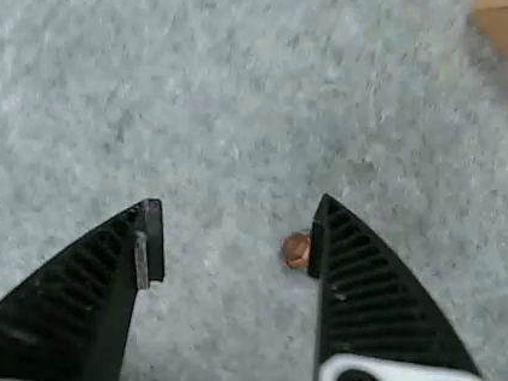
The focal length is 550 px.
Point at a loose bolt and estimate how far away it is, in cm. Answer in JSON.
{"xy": [296, 249], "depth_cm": 29.1}
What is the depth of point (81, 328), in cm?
9.3
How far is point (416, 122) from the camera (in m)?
0.30
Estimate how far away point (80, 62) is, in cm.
26.6
